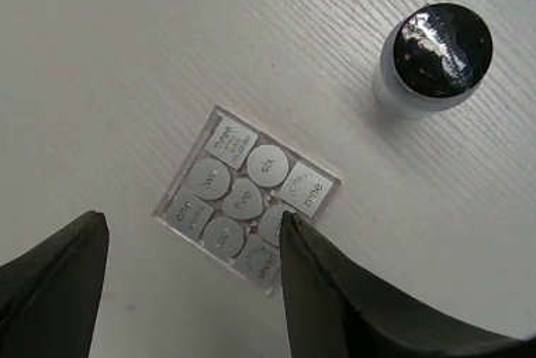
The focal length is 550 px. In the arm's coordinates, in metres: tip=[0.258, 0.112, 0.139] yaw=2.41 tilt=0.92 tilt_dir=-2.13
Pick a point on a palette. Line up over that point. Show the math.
Palette: pixel (232, 192)
Going straight down, the gripper lands at: (257, 202)
Error right in the picture ≈ -0.012 m
Error up in the picture ≈ 0.005 m
Picture right, in the arm's axes = (cos(yaw), sin(yaw)) = (cos(2.41), sin(2.41)) = (-0.744, 0.668)
Picture up, in the arm's axes = (-sin(yaw), cos(yaw)) = (-0.668, -0.744)
Move = error right × picture right + error up × picture up = -0.012 × (-0.744, 0.668) + 0.005 × (-0.668, -0.744) = (0.006, -0.012) m
Target = tip + move = (0.258, 0.112) + (0.006, -0.012) = (0.264, 0.100) m
Distance to move = √(0.006² + (-0.012)²) = 0.013 m
Lined up to begin with (within 0.02 m)? 0.013 < 0.02, so yes
